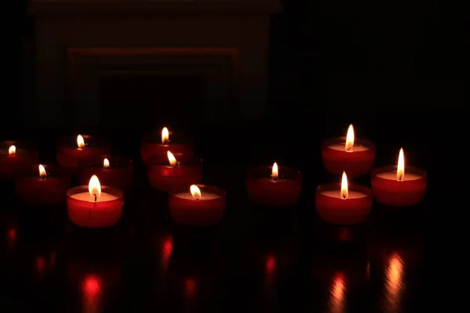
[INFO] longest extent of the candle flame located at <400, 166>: 0.03 metres
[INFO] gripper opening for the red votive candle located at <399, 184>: 0.05 metres
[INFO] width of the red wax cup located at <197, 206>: 0.05 metres
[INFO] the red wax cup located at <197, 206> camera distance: 1.14 metres
